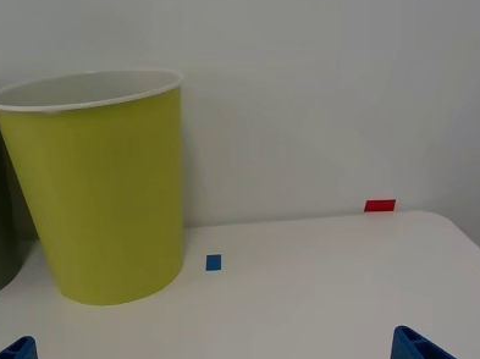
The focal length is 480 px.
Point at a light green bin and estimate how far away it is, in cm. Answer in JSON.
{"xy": [101, 188], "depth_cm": 46.5}
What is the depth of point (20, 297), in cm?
55.7
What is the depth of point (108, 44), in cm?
59.3
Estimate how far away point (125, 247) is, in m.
0.505
